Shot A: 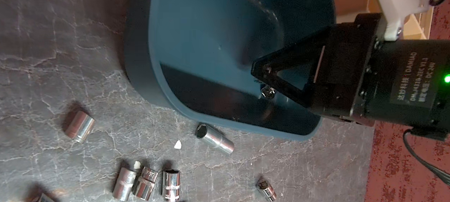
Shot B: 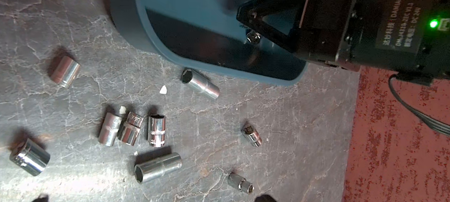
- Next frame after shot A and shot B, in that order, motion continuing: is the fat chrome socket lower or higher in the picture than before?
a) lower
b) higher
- b
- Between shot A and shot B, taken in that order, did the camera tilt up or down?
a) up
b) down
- b
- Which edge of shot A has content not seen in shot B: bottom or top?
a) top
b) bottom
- a
